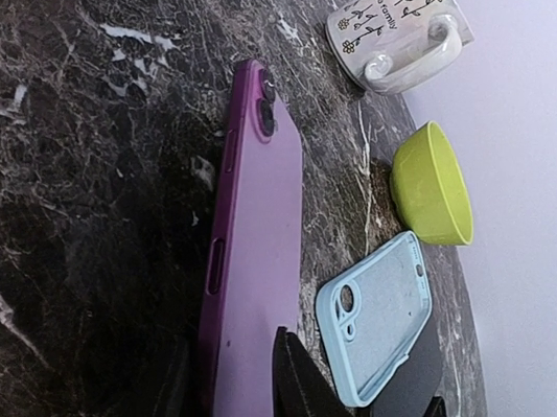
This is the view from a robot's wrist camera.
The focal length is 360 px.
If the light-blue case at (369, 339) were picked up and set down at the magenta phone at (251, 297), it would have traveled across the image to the left.
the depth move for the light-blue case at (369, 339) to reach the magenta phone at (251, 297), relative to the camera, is closer
